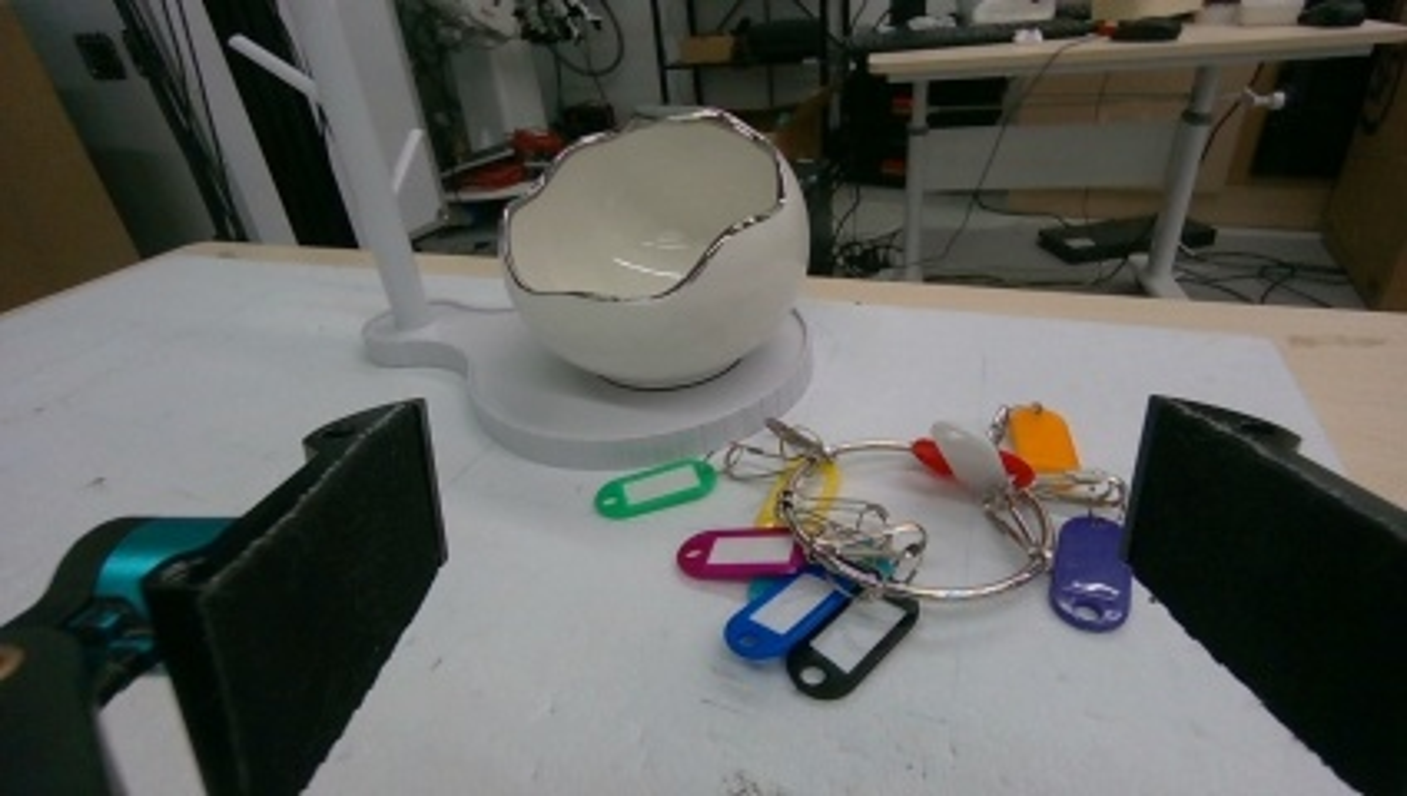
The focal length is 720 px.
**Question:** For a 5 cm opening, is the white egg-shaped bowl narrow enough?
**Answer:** No.

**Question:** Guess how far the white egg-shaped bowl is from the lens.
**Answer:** 36.2 cm.

